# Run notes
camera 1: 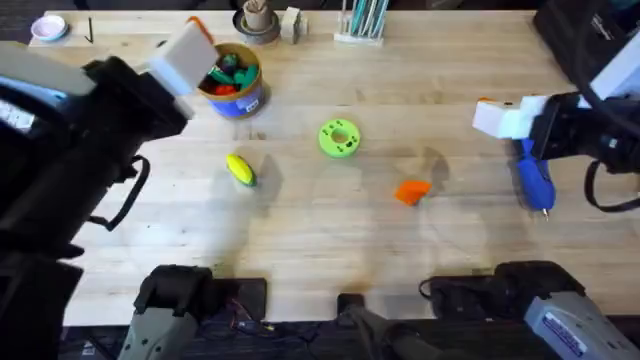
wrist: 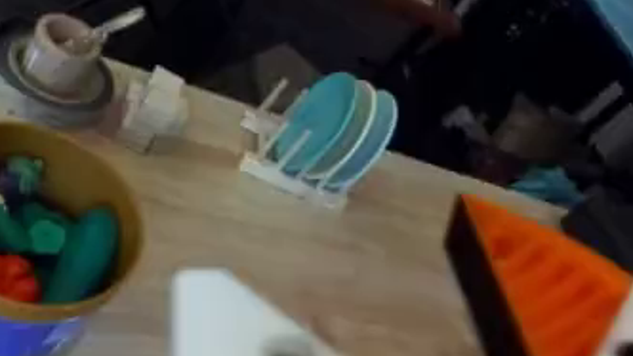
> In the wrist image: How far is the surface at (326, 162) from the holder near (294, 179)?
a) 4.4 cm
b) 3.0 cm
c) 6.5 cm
a
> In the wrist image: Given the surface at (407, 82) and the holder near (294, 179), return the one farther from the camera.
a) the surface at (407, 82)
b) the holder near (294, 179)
a
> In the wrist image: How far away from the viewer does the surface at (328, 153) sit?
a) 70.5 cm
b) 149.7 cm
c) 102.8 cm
a
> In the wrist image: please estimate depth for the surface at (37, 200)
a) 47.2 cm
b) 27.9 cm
a
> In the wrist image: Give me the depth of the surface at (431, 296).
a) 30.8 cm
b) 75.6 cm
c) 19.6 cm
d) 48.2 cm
b
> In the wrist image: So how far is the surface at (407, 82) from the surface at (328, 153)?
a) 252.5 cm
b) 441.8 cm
a
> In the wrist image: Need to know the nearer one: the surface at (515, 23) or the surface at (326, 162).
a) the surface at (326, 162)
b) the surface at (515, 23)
a
